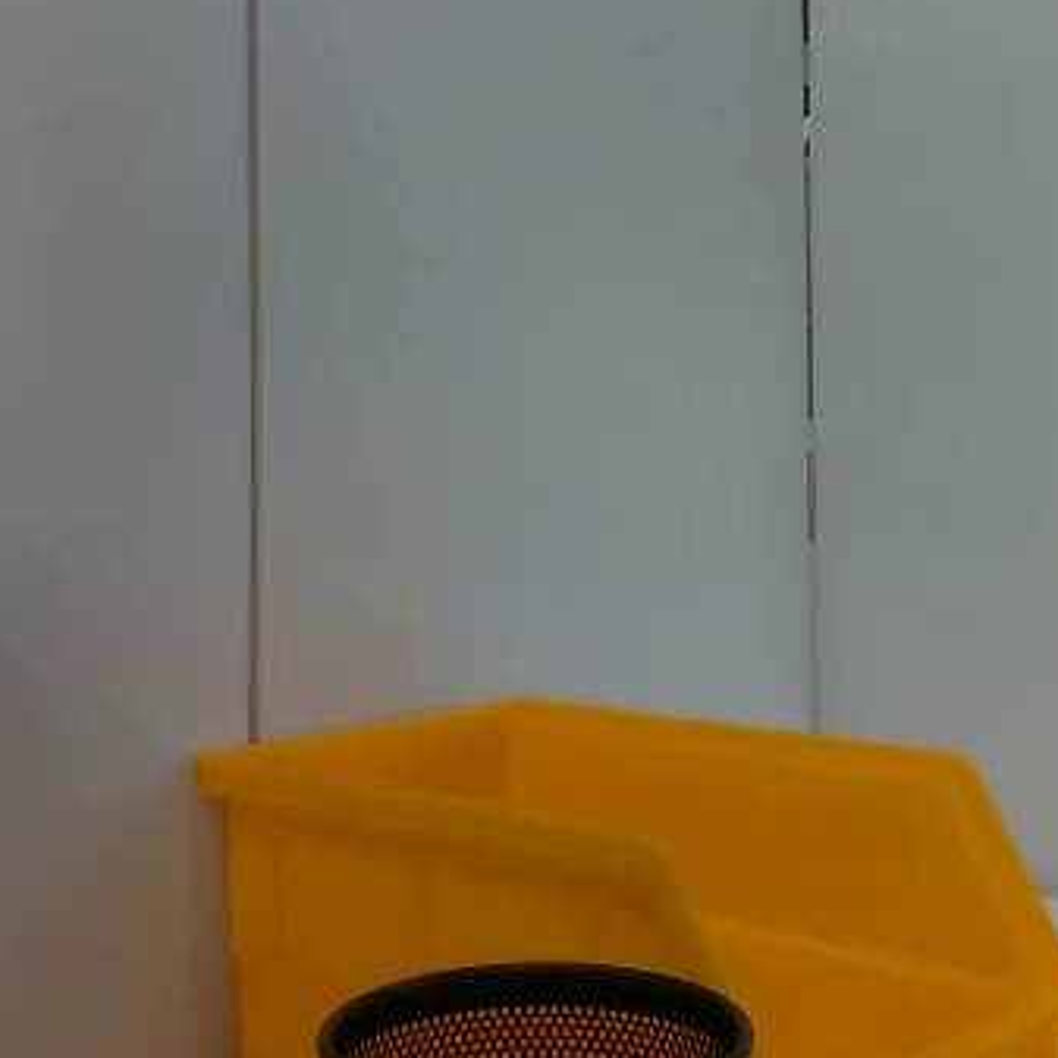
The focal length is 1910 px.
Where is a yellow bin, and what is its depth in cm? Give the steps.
Position in the image: (827, 880)
Endpoints: (230, 894), (1037, 894)
Apparent span = 1037 − 230 = 807 px
Physical span ≈ 23.0 cm
Depth = focal length × physical span ÷ apparent span = 1910 × 23.0 ÷ 807 = 54.4 cm
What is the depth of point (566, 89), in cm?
75.7
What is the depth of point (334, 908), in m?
0.532
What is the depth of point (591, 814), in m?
0.633
